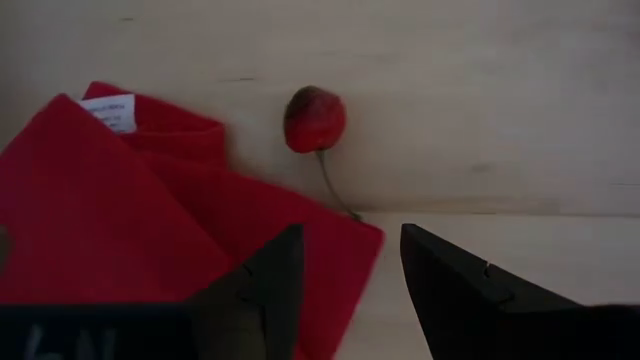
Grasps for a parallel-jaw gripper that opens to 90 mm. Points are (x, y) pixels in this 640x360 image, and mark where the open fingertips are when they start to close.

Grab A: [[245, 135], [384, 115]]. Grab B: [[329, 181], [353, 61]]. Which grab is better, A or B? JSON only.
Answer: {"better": "A", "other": "slips"}

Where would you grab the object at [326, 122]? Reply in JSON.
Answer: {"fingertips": [[306, 177], [320, 57]]}

